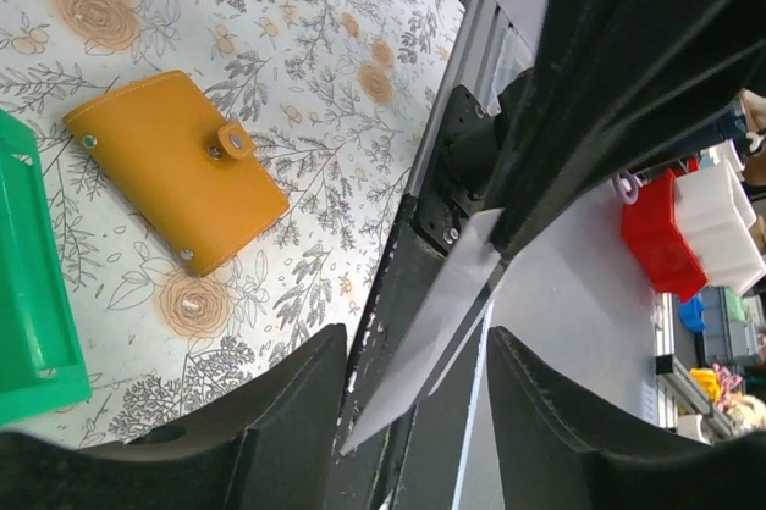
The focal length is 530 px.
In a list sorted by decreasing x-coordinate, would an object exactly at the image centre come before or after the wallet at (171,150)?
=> before
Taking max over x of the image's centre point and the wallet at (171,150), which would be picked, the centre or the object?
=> the centre
